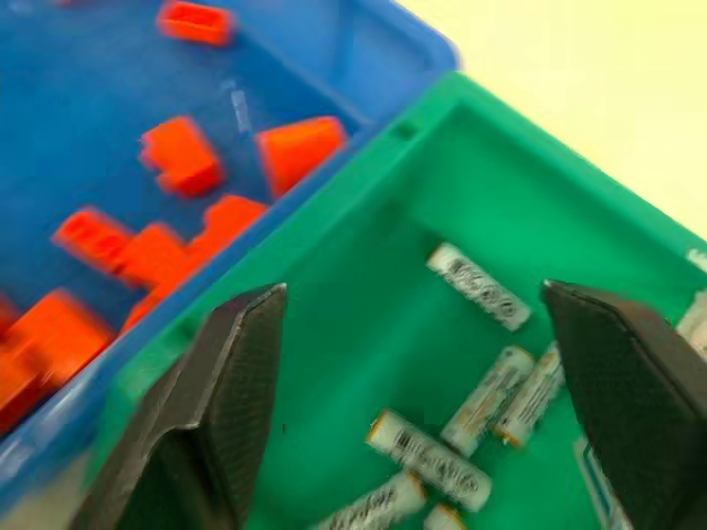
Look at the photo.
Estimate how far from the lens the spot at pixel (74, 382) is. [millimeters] 106 mm
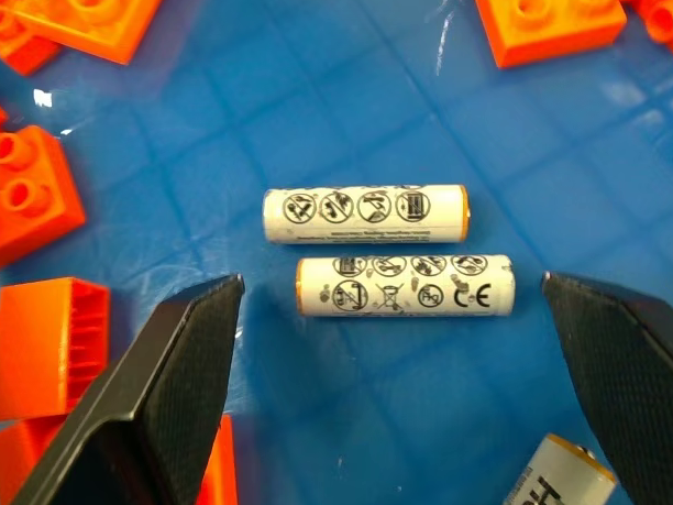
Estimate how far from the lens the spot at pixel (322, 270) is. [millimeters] 101 mm
